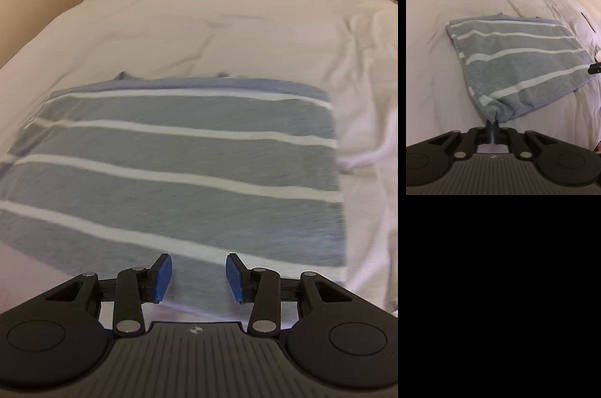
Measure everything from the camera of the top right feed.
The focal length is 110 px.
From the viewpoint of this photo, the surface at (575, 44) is 37.4 cm away.
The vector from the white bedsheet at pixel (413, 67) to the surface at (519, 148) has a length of 25.8 cm.
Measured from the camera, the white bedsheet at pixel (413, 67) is 18.2 cm away.
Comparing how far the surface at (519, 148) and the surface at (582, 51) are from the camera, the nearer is the surface at (519, 148).
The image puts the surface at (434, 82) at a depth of 18.6 cm.
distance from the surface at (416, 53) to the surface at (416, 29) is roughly 11.8 cm
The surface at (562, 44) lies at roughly 33.4 cm from the camera.
